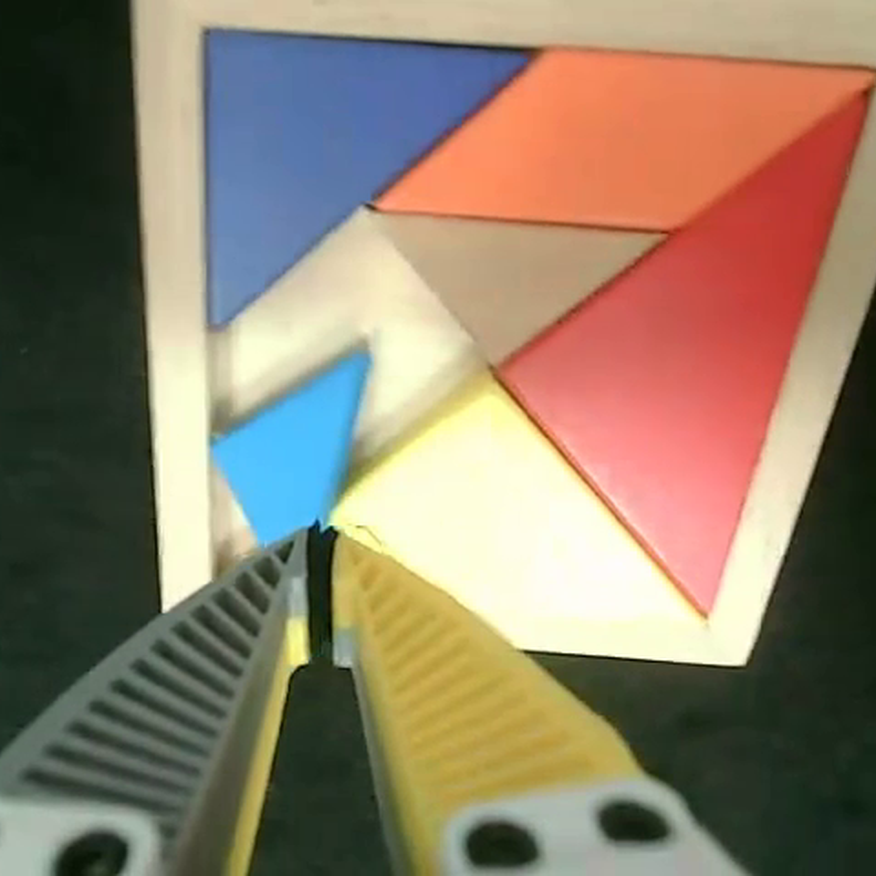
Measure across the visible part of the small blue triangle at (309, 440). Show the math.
Real size ≈ 2.2 cm
Endpoints: (281, 396), (340, 490)
Size in pixels = √((340 - 281)² + (490 - 396)²) = 111 px
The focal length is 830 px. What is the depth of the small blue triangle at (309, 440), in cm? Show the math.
Distance = focal length × real size / size in pixels = 830 × 2.2 / 111 = 16.5 cm
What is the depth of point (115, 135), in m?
0.143
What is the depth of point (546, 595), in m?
0.169
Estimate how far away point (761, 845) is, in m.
0.202
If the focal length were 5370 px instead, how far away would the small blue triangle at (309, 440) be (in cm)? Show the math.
Distance = focal length × real size / size in pixels = 5370 × 2.2 / 111 = 106.4 cm
